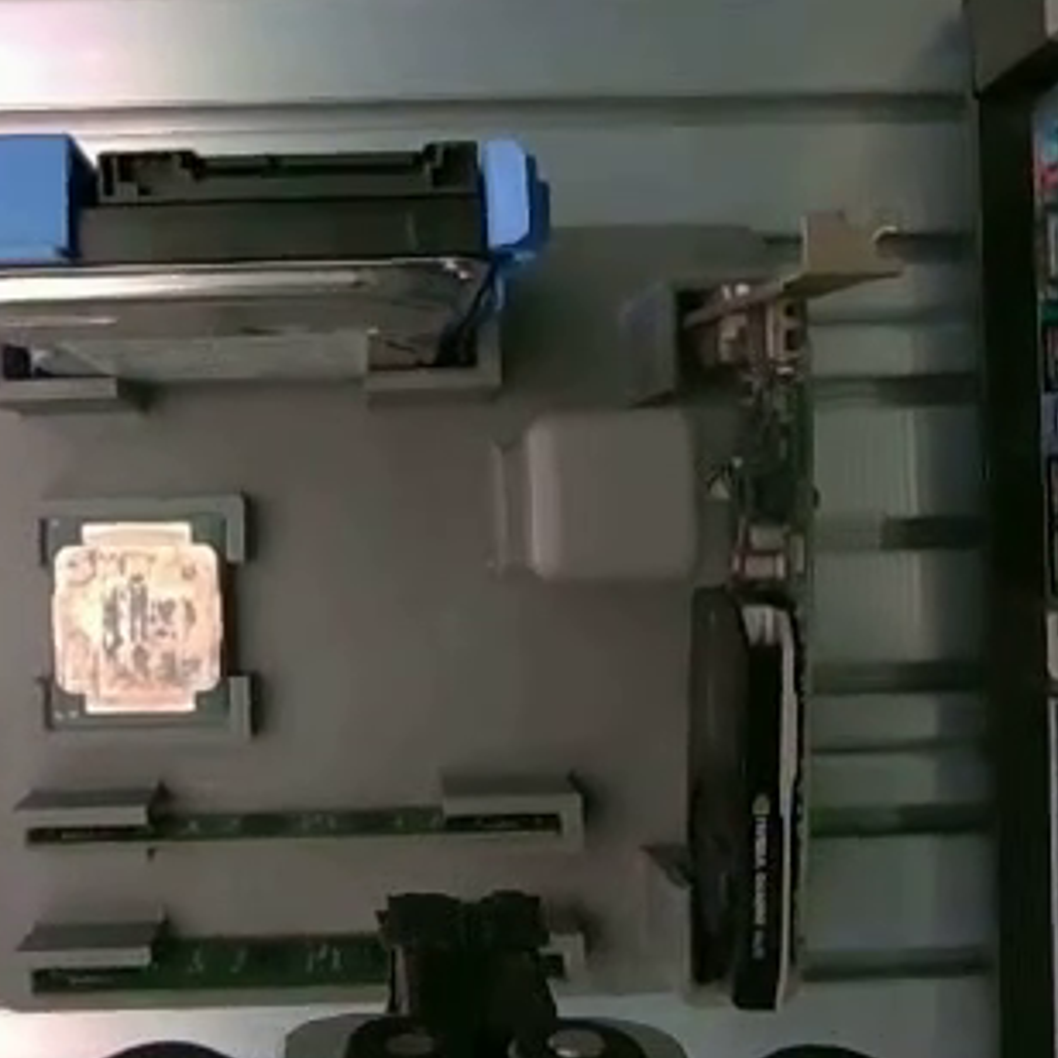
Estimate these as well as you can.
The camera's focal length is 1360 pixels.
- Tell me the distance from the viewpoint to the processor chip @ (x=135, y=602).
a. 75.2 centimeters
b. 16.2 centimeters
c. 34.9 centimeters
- c. 34.9 centimeters
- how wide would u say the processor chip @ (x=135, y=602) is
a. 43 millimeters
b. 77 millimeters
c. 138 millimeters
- a. 43 millimeters
